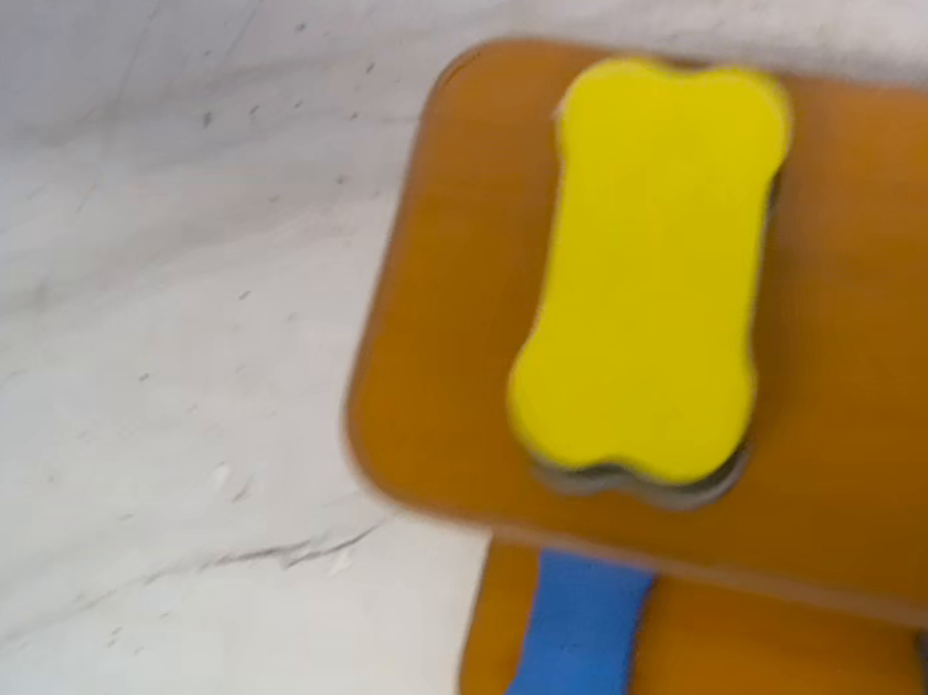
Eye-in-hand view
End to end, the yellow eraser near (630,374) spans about 6.9 cm.
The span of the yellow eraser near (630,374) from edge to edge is 3.6 cm.
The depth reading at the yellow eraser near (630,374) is 14.6 cm.
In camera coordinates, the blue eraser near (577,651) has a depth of 26.6 cm.
